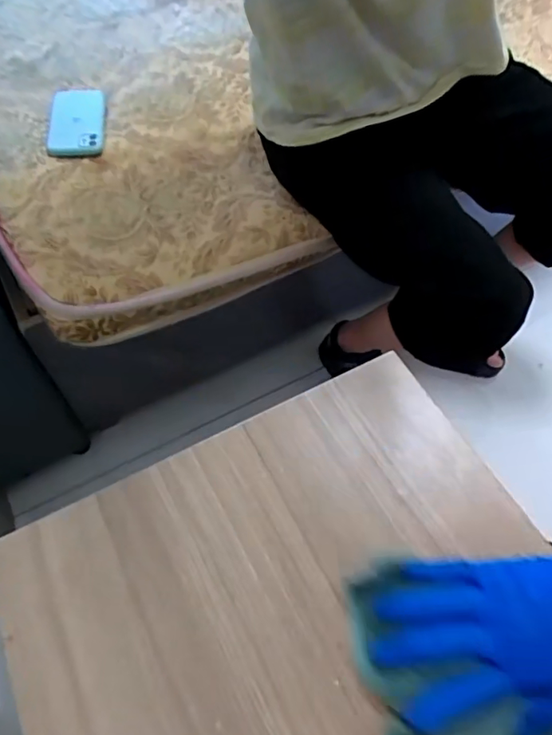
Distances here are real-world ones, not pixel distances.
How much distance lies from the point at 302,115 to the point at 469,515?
1.653 feet

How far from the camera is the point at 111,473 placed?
1.00 meters

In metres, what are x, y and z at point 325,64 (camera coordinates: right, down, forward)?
(0.055, -0.338, 0.594)

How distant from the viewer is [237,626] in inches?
15.45

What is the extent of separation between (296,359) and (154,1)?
728 mm

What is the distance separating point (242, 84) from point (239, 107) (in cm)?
4.9

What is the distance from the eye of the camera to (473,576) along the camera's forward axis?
38.2 cm

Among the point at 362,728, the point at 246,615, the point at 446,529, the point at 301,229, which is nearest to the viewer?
the point at 362,728

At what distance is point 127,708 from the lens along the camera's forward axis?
14.30 inches

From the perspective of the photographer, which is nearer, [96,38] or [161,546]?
[161,546]

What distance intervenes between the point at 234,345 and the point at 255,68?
1.630 feet

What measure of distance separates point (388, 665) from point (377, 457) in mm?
162

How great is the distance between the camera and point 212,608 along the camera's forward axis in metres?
0.40

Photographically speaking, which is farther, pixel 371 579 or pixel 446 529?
pixel 446 529

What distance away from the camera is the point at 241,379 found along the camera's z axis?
108.3 cm

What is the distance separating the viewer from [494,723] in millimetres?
341

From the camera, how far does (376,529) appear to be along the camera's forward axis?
42.7 cm

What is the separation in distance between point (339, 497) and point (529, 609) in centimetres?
15.7

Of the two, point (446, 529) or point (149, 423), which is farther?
point (149, 423)

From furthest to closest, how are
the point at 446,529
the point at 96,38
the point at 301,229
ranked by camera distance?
1. the point at 96,38
2. the point at 301,229
3. the point at 446,529

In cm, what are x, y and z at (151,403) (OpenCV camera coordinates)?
(-23.9, 7.0, 102.3)

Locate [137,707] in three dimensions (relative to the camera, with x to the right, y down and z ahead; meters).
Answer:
(-0.094, 0.232, 0.364)

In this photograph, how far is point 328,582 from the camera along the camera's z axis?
0.41 meters
